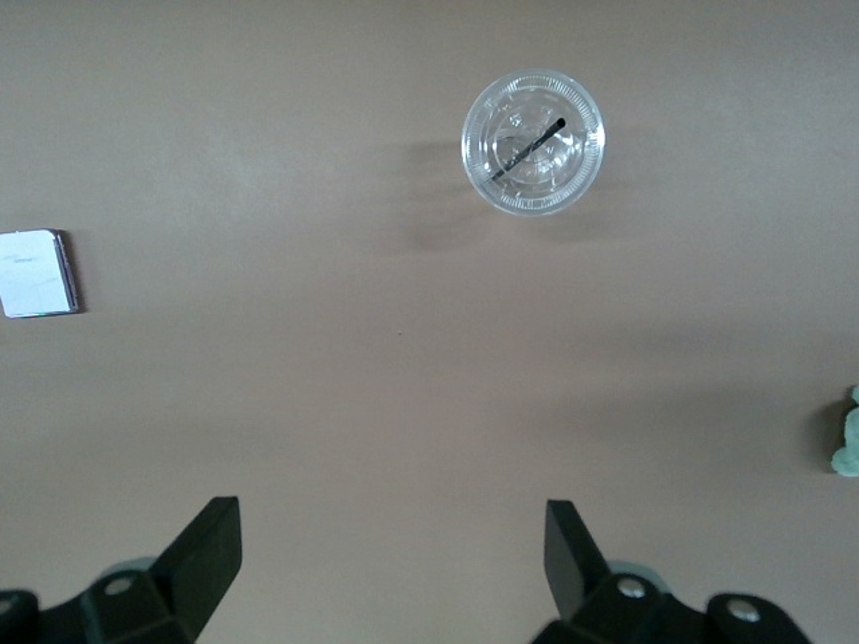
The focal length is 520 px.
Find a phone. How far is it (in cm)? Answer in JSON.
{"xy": [36, 273], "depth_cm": 52.9}
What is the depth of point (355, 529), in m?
0.576
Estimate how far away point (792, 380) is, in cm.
52.0
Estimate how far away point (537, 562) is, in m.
0.572
